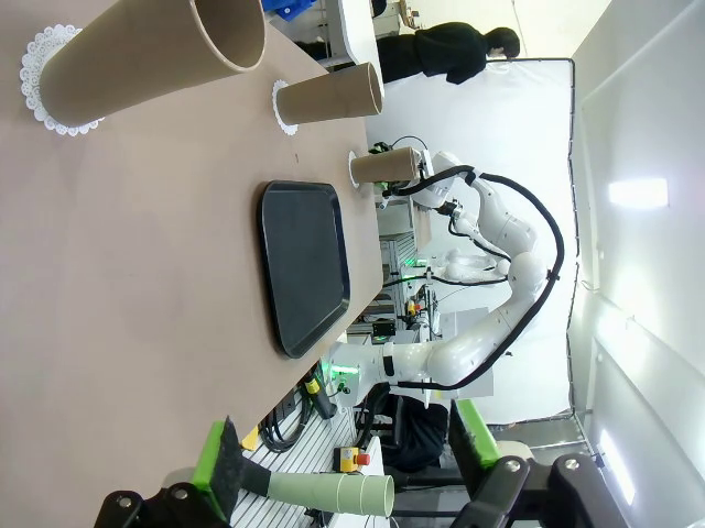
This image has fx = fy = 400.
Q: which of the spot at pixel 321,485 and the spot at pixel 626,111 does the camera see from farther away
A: The spot at pixel 626,111.
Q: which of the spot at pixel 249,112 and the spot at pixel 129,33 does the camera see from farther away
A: The spot at pixel 249,112.
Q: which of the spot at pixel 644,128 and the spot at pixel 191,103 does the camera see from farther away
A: The spot at pixel 644,128.
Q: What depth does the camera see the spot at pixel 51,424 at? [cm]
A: 20.5 cm.
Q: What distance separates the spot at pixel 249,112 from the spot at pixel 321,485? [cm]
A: 66.7 cm.
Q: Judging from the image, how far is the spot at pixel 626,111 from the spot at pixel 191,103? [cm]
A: 327.4 cm.
